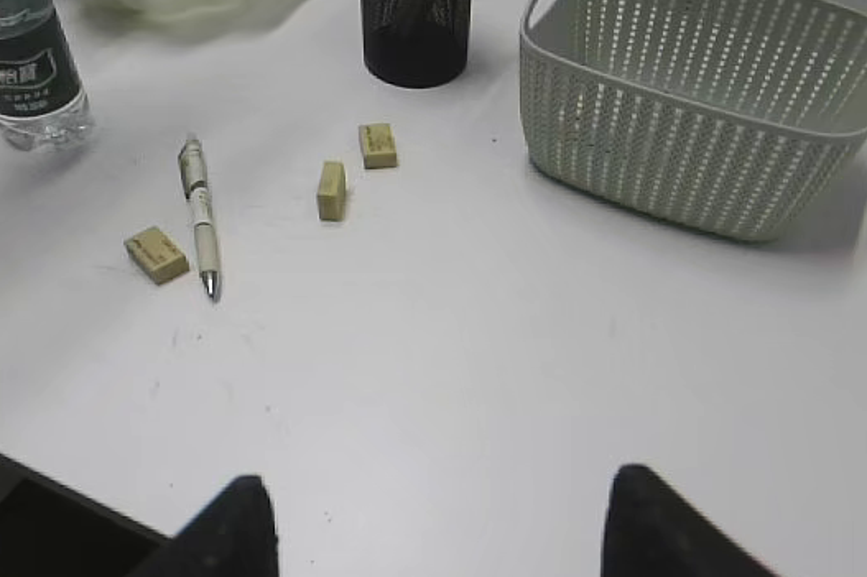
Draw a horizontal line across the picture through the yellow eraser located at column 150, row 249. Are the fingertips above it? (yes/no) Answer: No.
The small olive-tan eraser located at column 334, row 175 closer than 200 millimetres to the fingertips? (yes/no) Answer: No.
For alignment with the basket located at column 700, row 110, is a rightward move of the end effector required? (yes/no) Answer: Yes.
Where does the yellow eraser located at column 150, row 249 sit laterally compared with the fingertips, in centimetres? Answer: Left by 15.9 centimetres.
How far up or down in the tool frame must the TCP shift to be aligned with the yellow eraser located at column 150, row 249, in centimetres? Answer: Down by 5.9 centimetres.
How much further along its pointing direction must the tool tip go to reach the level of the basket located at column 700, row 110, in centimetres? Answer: 33.5 centimetres.
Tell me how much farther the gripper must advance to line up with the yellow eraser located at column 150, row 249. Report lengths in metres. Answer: 0.344 metres.
